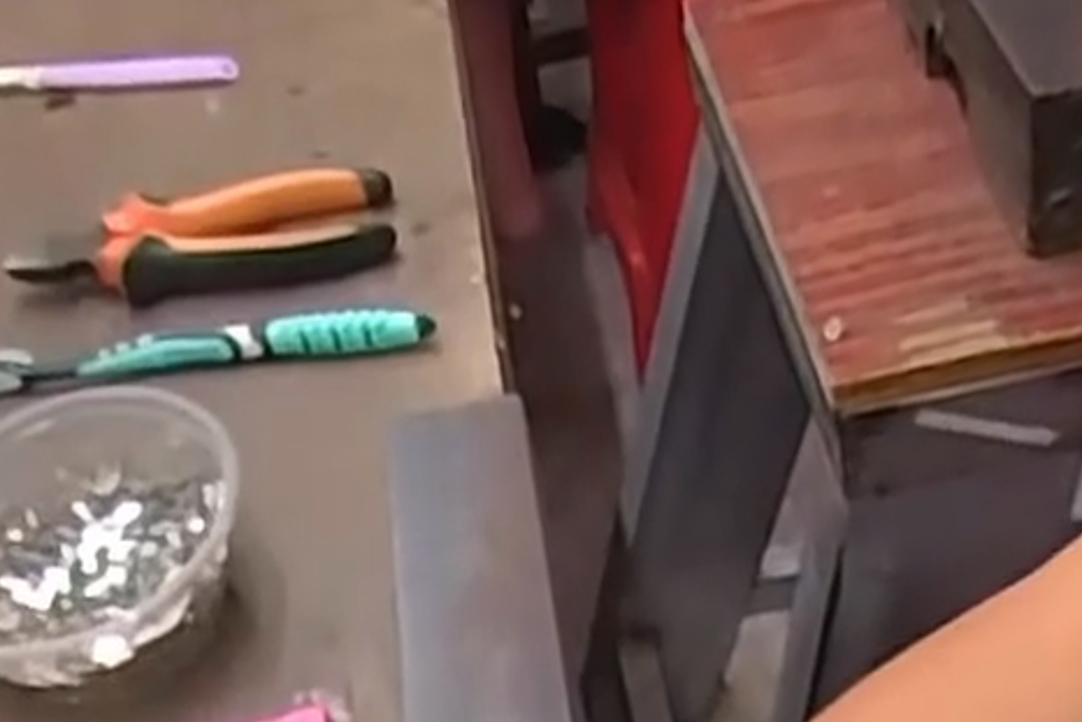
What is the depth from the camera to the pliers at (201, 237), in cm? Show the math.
Opposite edges: (6, 274), (389, 222)
True size parallel to the image plane ~ 15.6 cm
Size in pixels = sqrt((389 - 6)**2 + (274 - 222)**2) = 387 px
Focal length ~ 1670 px
Distance from the camera = focal length * true size / size in pixels = 1670 * 15.6 / 387 = 67.3 cm
